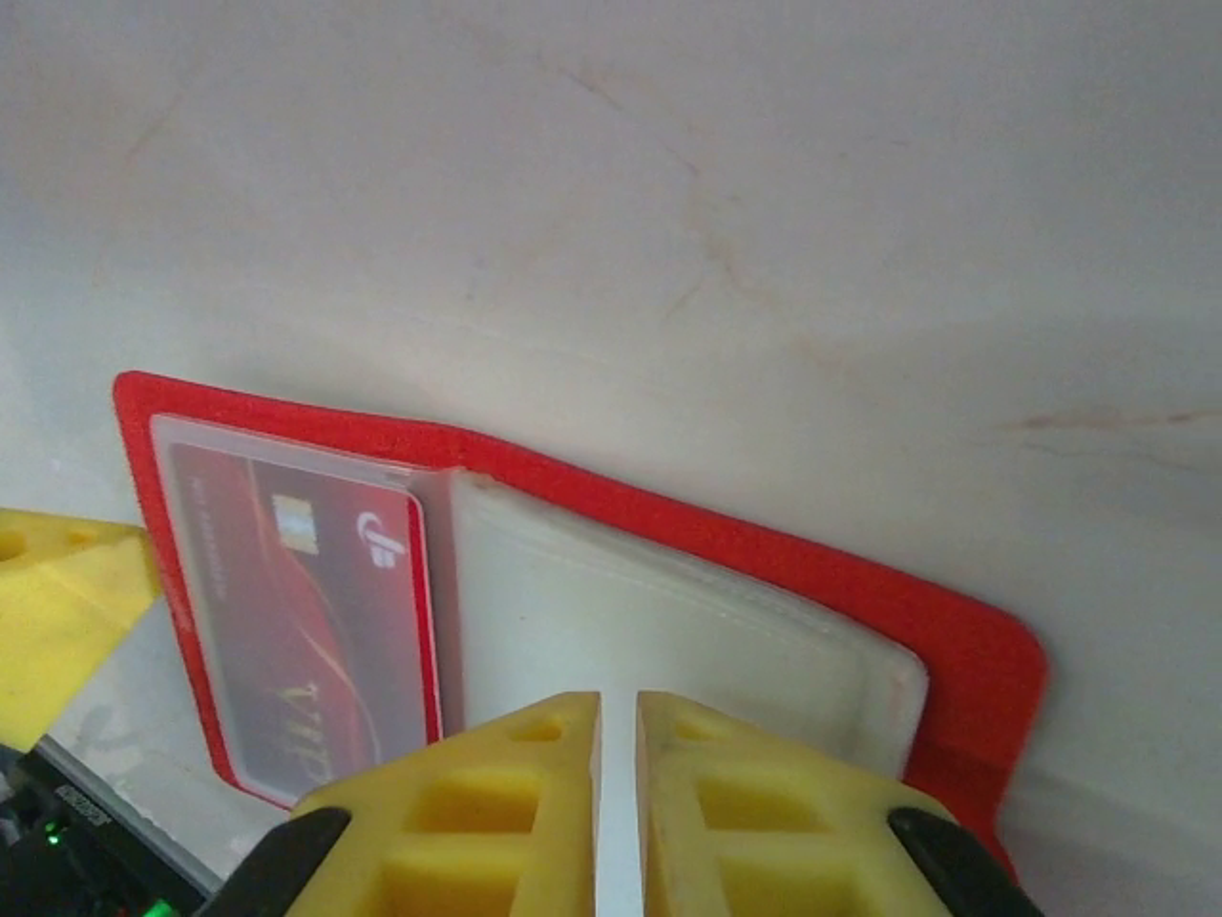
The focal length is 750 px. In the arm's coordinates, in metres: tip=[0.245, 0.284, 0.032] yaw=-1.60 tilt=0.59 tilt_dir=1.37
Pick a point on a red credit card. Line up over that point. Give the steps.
Red credit card: pixel (302, 562)
Going straight down, the gripper lands at: (674, 667)
Offset right in the picture ≈ -0.072 m
Offset up in the picture ≈ -0.002 m
Picture right, in the arm's axes = (cos(yaw), sin(yaw)) = (cos(-1.60), sin(-1.60)) = (-0.029, -1.000)
Picture up, in the arm's axes = (-sin(yaw), cos(yaw)) = (1.000, -0.029)
Move = offset right × picture right + offset up × picture up = -0.072 × (-0.029, -1.000) + (-0.002) × (1.000, -0.029) = (0.000, 0.072) m
Target = tip + move = (0.245, 0.284) + (0.000, 0.072) = (0.245, 0.356) m
Length of the move = √(0.000² + 0.072²) = 0.072 m
Already lined up (within 0.02 m)? 0.072 ≥ 0.02, so no
